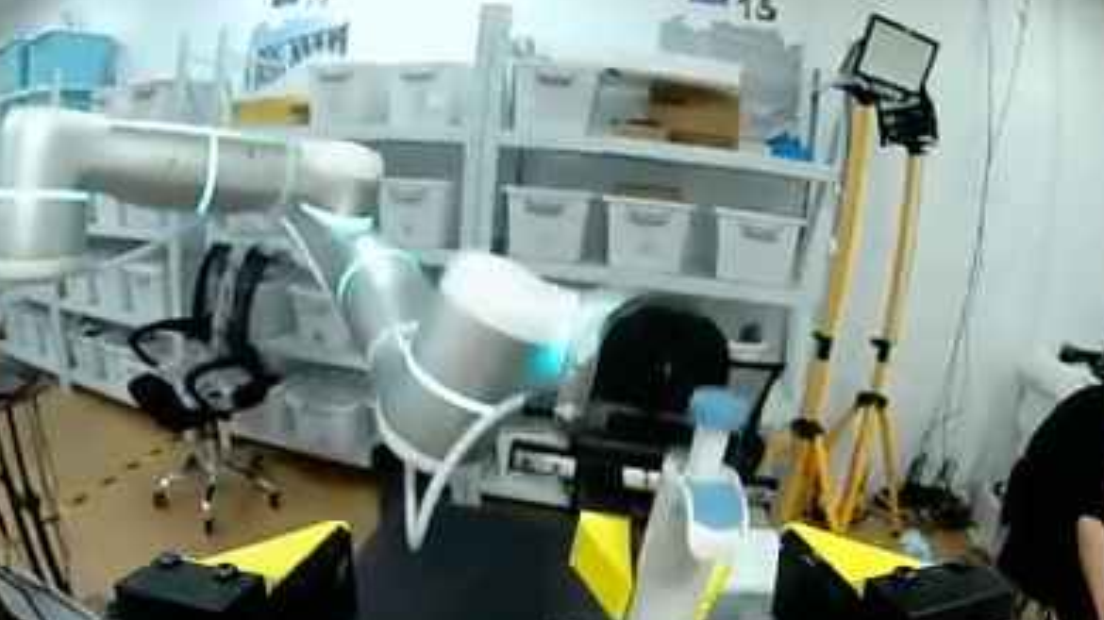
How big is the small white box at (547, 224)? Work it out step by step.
Physical span ≈ 24.8 cm
Opposite edges: (508, 221), (584, 228)
Apparent span = √((584 − 508)² + (228 − 221)²) = 76 px
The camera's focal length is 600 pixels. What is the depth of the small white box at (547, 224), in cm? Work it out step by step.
Distance from the camera = focal length × physical span / apparent span = 600 × 24.8 / 76 = 195.8 cm
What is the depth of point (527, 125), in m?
1.874
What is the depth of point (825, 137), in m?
2.158
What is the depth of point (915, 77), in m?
1.492
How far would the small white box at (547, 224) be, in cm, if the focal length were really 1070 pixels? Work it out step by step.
Distance from the camera = focal length × physical span / apparent span = 1070 × 24.8 / 76 = 349.2 cm
